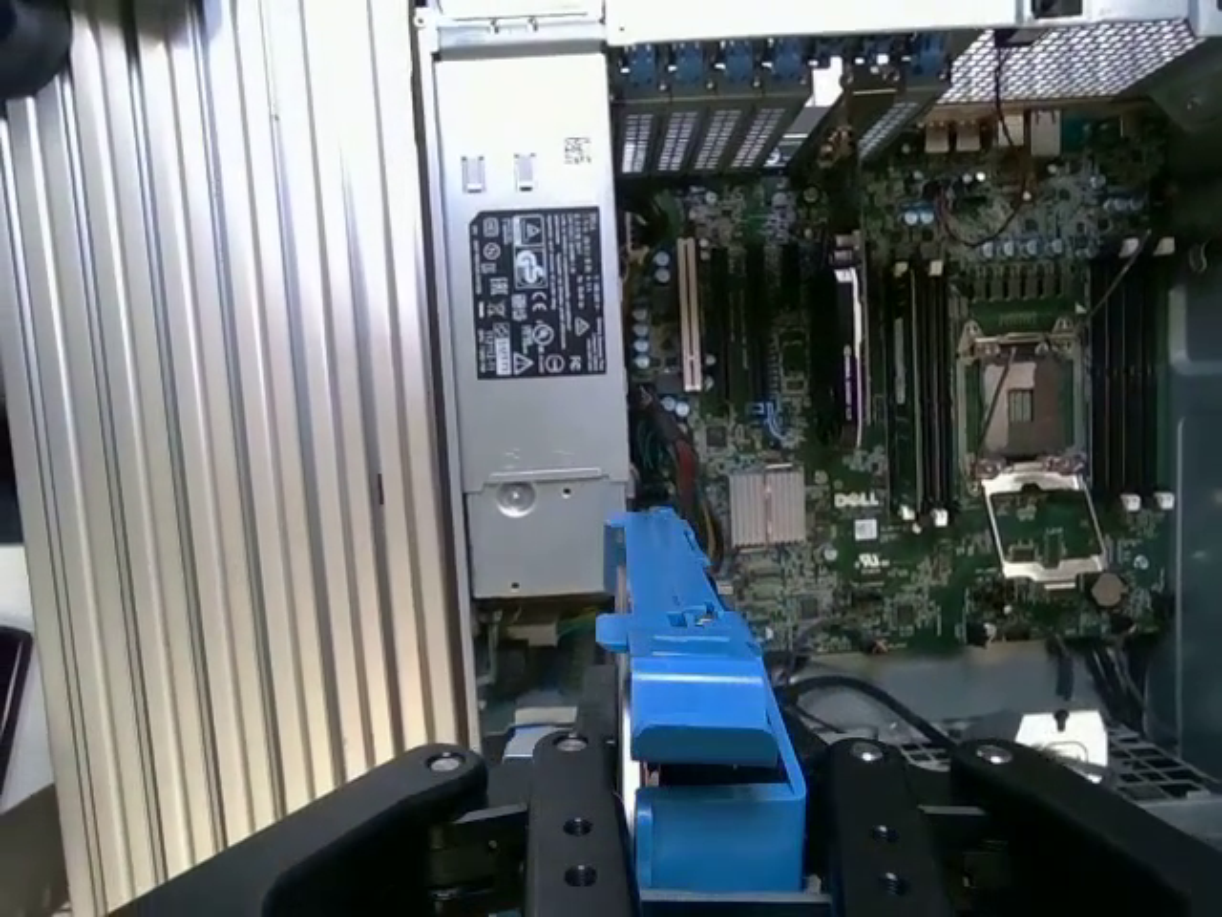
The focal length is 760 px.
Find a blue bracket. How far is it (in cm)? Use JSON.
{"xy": [728, 830], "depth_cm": 10.1}
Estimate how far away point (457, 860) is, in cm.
10.3
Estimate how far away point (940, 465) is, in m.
0.45
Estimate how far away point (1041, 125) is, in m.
0.41
